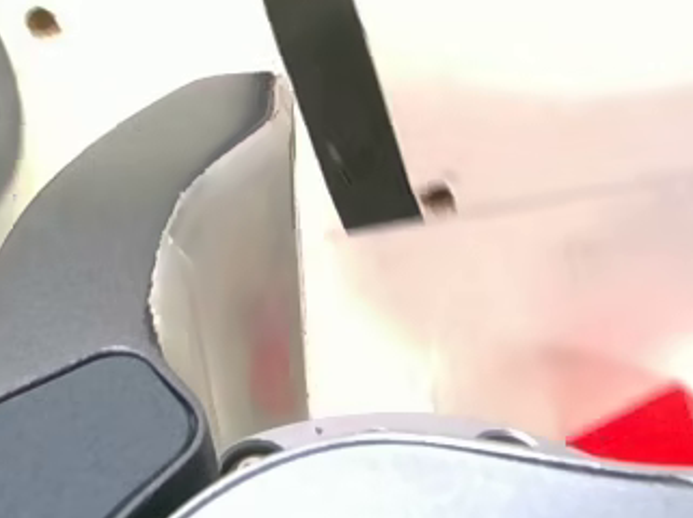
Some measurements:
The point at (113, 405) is 5 inches above the table.
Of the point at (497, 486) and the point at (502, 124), the point at (497, 486) is higher.
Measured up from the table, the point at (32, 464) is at 5 inches.
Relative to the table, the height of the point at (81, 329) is 5 inches.
